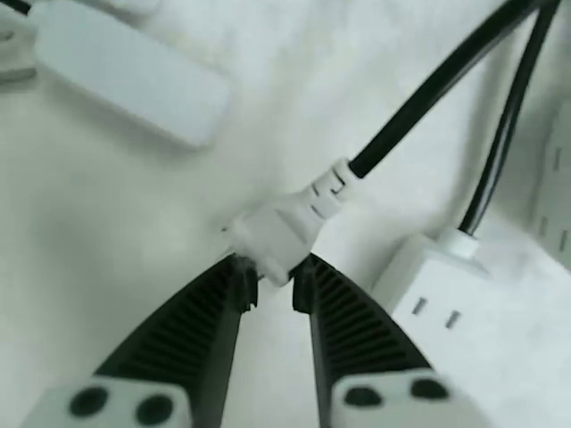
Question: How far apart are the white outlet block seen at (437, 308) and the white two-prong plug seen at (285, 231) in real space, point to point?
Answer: 66 mm

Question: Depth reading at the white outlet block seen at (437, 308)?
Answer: 142 mm

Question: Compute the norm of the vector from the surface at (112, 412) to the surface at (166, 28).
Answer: 105 mm

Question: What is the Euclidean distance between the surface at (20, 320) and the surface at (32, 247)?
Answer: 40 mm

